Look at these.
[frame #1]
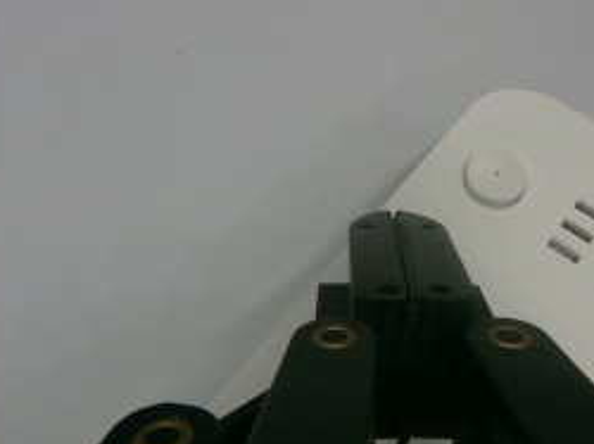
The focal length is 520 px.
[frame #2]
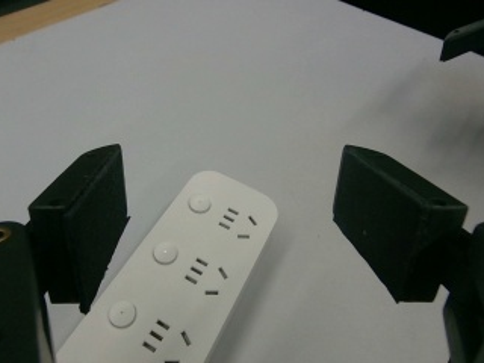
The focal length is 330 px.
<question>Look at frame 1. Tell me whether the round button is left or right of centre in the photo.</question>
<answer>right</answer>
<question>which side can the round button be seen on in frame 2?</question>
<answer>left</answer>
